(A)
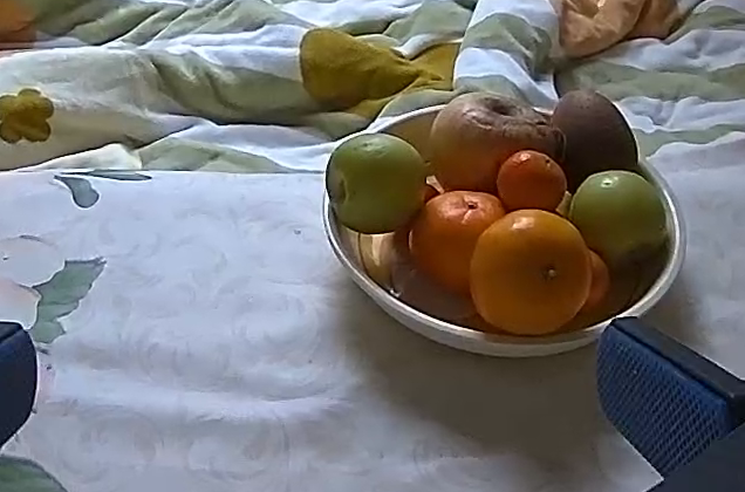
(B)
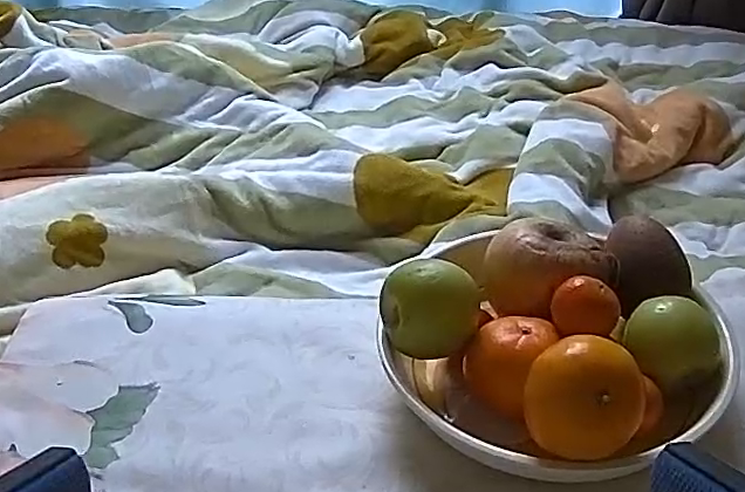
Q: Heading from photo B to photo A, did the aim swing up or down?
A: down
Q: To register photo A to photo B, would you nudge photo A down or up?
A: down
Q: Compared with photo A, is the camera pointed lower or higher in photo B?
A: higher
